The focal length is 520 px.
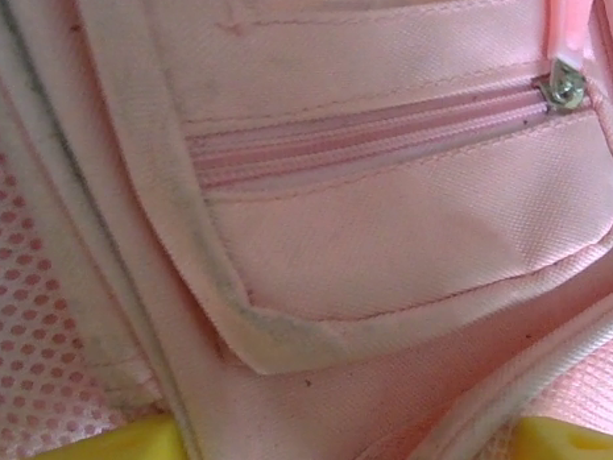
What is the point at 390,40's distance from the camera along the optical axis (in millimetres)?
108

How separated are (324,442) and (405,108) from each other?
69mm

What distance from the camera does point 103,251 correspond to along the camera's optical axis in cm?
8.7

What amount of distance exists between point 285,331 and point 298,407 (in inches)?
0.64

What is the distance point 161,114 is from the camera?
0.090 metres

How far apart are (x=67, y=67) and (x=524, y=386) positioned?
9.9 cm

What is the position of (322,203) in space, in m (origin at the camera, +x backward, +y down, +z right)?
(-0.104, -0.005, 0.003)

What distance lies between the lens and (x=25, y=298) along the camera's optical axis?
0.284 ft

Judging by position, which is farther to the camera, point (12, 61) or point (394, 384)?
point (394, 384)

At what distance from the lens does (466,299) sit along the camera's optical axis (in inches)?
4.28

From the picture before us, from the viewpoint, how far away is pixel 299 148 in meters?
0.102

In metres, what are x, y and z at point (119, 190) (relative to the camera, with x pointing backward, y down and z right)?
(-0.088, -0.006, -0.031)

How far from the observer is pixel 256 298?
0.096m

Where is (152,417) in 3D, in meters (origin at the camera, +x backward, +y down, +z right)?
(-0.088, 0.032, -0.026)

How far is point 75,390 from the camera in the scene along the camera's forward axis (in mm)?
89

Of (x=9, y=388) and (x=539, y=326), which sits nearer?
(x=9, y=388)

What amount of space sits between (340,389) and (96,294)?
4.8 centimetres

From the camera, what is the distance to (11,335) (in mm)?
86

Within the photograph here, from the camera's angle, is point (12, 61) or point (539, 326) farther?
point (539, 326)

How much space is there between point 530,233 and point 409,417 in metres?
0.048
